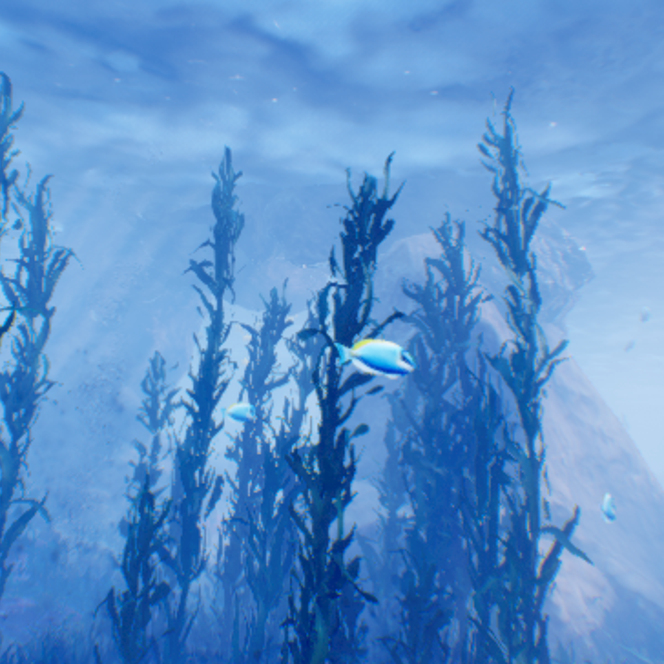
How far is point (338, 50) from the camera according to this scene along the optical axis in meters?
12.7

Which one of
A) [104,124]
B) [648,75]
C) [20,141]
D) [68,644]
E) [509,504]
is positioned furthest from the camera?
[20,141]

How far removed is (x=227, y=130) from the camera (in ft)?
54.2

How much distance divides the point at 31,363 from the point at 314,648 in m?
6.13

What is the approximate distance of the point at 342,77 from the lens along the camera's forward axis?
45.0 ft

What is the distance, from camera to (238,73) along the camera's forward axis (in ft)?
44.9

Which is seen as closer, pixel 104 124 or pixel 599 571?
pixel 599 571

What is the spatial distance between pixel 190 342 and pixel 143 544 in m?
24.3

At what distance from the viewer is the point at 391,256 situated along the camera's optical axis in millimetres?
16285

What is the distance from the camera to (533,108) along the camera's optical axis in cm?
1480

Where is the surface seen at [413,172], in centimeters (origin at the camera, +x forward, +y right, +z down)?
(1874, 251, -521)

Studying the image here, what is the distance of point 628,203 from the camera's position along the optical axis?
20.3 metres

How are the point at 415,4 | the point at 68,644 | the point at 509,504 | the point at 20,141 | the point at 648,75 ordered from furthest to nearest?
1. the point at 20,141
2. the point at 648,75
3. the point at 415,4
4. the point at 68,644
5. the point at 509,504

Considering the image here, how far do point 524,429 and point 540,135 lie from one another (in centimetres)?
1161

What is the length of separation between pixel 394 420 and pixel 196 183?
13557mm

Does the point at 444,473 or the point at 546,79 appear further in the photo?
the point at 546,79

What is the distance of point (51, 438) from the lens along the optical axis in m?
24.6

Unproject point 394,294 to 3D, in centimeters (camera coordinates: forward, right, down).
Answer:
(1613, 160, -111)

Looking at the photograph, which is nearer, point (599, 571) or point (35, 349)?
point (35, 349)

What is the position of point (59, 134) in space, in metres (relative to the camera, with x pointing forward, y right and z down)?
(17.22, -8.80, -6.41)

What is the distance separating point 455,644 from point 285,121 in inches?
502

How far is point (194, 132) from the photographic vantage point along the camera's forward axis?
54.9 feet

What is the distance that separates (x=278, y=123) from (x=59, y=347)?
16.9m
